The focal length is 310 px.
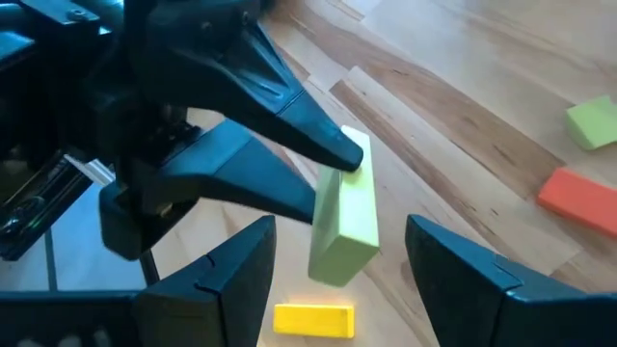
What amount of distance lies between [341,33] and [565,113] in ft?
0.86

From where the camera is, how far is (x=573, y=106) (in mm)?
257

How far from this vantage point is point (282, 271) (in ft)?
1.04

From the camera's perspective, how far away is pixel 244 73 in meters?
0.12

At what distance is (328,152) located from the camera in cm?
12.0

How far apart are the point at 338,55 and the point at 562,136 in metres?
0.25

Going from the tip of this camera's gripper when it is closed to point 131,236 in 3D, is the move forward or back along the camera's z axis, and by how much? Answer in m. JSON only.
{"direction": "forward", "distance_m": 0.044}

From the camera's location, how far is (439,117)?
0.30m

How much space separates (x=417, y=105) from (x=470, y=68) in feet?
0.20

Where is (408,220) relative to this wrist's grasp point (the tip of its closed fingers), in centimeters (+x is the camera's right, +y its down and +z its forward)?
(2.2, -0.3, 0.1)

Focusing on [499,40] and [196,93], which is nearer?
[196,93]

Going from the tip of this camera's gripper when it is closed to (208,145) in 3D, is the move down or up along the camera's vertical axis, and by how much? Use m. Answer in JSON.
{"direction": "up", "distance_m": 0.032}

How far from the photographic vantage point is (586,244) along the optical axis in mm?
224

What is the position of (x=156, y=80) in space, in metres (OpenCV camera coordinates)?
(-0.058, -0.035, 0.115)

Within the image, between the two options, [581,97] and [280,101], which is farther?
[581,97]

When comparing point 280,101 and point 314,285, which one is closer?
point 280,101

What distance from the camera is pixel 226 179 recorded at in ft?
0.43

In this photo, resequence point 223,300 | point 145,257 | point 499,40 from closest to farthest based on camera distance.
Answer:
point 223,300 < point 499,40 < point 145,257

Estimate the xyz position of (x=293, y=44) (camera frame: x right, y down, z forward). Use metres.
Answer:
(-0.029, -0.181, 0.435)

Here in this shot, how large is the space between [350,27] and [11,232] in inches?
25.00

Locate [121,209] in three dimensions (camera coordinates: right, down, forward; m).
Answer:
(-0.091, 0.016, 0.147)

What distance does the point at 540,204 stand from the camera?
0.24 meters

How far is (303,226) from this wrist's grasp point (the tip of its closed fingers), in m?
0.22

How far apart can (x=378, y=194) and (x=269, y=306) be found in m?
0.15

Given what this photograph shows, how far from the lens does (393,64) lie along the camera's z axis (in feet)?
1.15

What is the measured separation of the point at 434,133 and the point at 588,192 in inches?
4.90

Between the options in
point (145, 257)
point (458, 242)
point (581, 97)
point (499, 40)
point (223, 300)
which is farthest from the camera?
point (145, 257)
